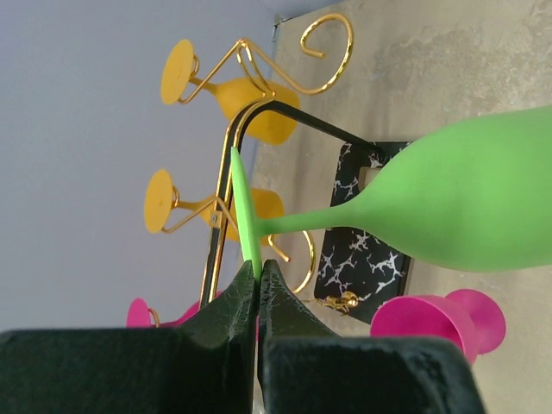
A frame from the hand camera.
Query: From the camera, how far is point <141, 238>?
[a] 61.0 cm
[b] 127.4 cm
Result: a
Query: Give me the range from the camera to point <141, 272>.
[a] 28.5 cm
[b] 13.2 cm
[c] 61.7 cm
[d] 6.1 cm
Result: c
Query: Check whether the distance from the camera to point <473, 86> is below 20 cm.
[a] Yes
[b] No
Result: b
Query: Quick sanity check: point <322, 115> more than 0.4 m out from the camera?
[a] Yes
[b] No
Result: a
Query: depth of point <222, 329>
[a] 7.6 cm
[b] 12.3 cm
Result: a
